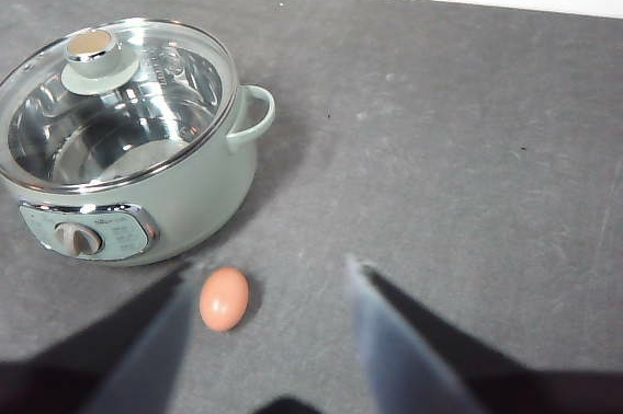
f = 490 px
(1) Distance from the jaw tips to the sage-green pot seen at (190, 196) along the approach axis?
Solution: Still 0.281 m.
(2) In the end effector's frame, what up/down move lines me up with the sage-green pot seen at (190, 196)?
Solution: The TCP, moving up or down in the gripper frame to center on the sage-green pot seen at (190, 196), needs to go 0.100 m down.
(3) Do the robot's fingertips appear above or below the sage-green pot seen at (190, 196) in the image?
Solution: In the image, the robot's fingertips are below the sage-green pot seen at (190, 196).
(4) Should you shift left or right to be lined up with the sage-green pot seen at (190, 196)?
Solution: I'm going with left.
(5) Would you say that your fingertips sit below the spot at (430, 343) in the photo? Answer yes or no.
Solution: No.
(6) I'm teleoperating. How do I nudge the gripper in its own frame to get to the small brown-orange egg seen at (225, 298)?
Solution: Go 0.047 m left, 0.181 m down and 0.246 m forward.
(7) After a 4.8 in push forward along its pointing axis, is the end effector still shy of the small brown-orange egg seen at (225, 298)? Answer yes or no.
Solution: Yes.
